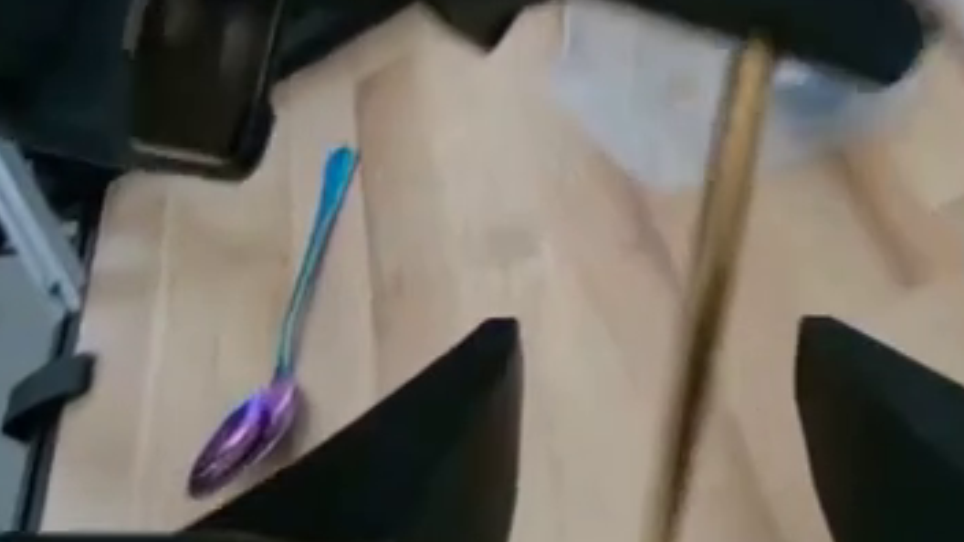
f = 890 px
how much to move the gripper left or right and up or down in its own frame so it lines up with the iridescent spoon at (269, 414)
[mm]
149 mm left; 170 mm down
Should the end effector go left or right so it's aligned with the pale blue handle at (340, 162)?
left
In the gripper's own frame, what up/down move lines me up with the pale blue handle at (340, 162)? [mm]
100 mm down
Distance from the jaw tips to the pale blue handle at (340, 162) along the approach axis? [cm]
around 37.3 cm
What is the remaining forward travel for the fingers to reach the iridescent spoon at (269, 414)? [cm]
around 23.3 cm
